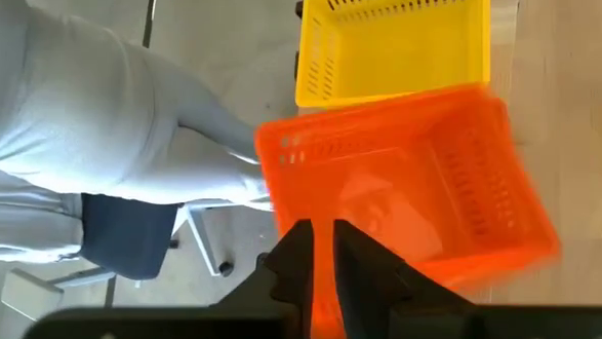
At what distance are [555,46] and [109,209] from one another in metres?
1.116

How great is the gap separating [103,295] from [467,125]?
170.8 centimetres

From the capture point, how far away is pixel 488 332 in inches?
1.41

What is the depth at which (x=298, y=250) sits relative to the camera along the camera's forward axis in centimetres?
7.4

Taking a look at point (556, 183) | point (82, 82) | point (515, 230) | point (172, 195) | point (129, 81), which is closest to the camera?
point (515, 230)

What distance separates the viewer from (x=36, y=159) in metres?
0.471

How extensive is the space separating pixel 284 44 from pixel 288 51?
4.9 cm

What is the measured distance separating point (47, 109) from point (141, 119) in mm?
142

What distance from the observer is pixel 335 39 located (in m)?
0.350

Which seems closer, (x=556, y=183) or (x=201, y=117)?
(x=556, y=183)

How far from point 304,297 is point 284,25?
1606mm

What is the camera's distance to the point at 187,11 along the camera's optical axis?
1873 millimetres

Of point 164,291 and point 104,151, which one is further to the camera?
point 164,291

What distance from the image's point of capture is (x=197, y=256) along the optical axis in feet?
4.678

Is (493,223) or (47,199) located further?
(47,199)

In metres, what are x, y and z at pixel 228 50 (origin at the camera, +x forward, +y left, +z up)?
(1.663, 0.371, 0.603)

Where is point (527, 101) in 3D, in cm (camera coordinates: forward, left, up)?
(39.1, -26.8, 8.1)

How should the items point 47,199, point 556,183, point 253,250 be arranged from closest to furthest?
point 556,183, point 47,199, point 253,250

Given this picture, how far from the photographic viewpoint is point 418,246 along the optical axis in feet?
0.847

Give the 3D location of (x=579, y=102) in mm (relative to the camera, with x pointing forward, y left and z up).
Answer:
(366, -309, 74)

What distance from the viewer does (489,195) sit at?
228mm

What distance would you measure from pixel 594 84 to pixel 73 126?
0.668m

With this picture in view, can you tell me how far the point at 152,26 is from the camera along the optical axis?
2.010m
